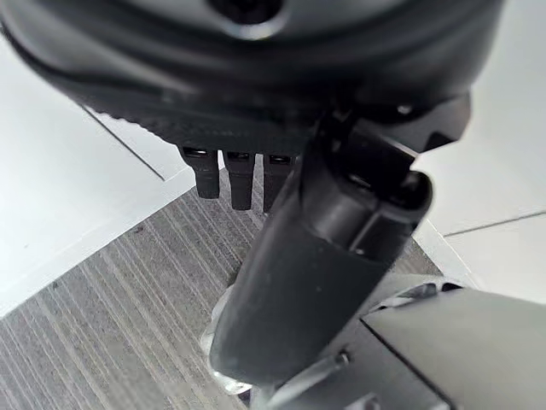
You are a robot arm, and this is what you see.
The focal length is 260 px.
[request] Depth check: which is nearer the camera, point column 175, row 269 or point column 250, row 308? Reply in plain English.
[reply] Depth-wise, of point column 175, row 269 and point column 250, row 308, the nearer is point column 250, row 308.
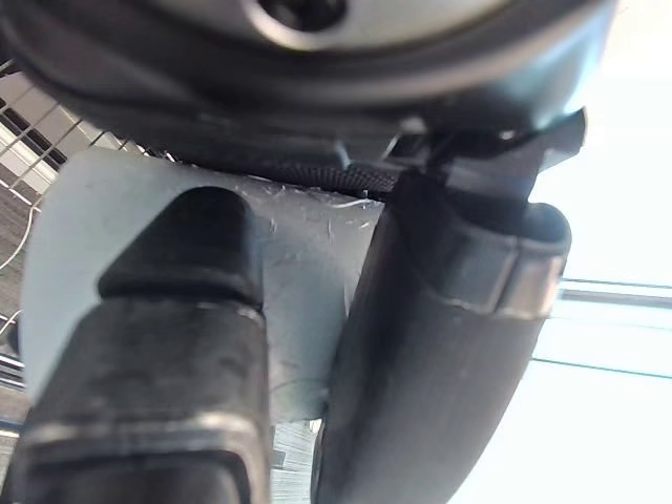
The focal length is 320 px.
[request] Depth check: which is nearer the camera, point column 71, row 466 or point column 323, row 340? Reply in plain English.
[reply] Depth-wise, of point column 71, row 466 and point column 323, row 340, the nearer is point column 71, row 466.
